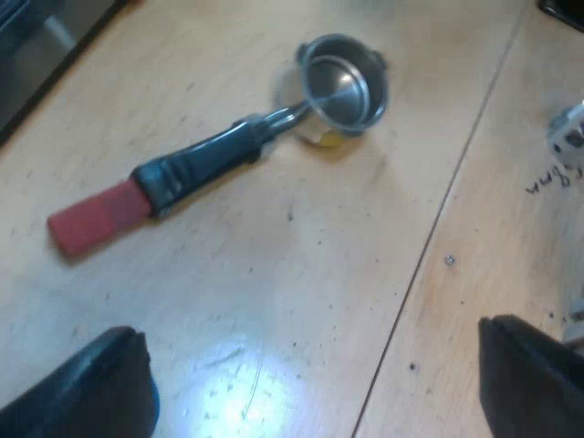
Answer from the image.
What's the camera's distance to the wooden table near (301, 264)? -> 31.3 centimetres.
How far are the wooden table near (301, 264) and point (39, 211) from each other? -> 14.2 centimetres.
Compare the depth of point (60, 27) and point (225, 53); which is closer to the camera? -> Point (60, 27).
